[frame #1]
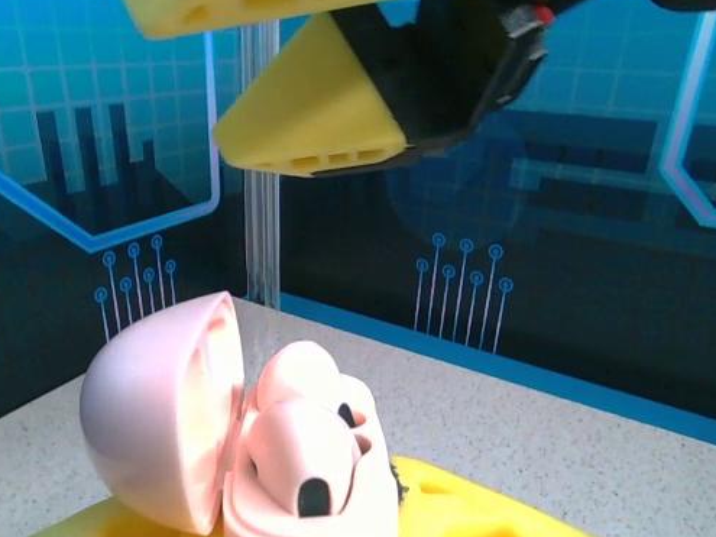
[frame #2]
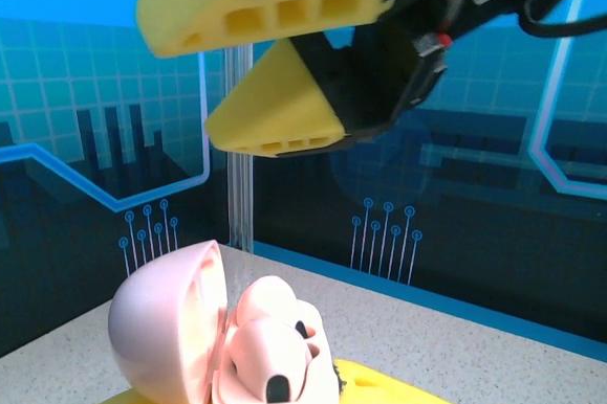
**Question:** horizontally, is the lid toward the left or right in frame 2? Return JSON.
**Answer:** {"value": "left"}

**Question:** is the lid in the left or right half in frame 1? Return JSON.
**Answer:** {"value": "left"}

